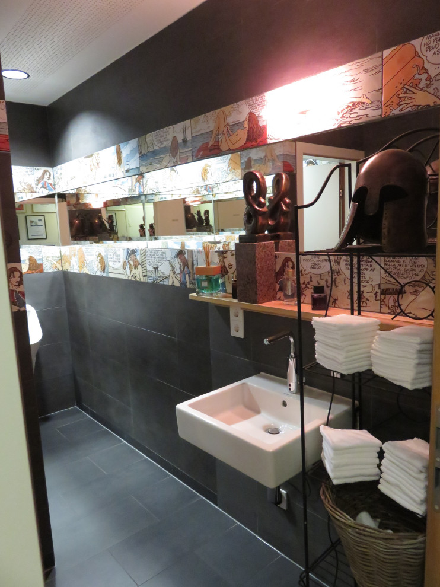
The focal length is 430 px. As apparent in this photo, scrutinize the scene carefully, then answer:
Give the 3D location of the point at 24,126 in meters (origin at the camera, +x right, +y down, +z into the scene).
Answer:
(-1.70, -1.45, 3.73)

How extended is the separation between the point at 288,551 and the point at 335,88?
209cm

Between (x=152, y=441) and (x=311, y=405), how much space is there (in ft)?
5.43

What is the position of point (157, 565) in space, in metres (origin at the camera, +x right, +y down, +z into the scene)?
(-0.31, 1.35, 2.12)

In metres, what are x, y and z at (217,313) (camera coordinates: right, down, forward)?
(-0.01, 0.11, 2.32)

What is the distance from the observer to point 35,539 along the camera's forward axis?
461 millimetres

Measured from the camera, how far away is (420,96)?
139 cm

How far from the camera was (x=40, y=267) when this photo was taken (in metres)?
3.84

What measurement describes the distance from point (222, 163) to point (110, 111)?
1253 millimetres

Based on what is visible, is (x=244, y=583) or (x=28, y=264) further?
(x=28, y=264)

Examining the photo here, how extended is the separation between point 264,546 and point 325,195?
69.3 inches

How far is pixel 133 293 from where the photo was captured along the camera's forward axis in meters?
3.02

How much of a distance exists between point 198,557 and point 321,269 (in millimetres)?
1559

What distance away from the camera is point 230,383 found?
7.38 ft

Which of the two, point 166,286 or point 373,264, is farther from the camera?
point 166,286

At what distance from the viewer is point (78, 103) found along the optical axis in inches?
132

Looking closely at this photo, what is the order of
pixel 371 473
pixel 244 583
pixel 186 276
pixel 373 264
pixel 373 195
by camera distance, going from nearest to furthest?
1. pixel 373 195
2. pixel 371 473
3. pixel 373 264
4. pixel 244 583
5. pixel 186 276

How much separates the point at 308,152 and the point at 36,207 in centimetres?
283

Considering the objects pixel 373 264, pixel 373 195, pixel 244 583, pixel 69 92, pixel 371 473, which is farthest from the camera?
pixel 69 92

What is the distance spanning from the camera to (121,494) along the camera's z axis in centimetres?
271

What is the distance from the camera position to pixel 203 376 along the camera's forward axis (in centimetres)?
251

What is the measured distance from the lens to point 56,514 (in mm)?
2543

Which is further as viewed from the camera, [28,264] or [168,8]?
[28,264]
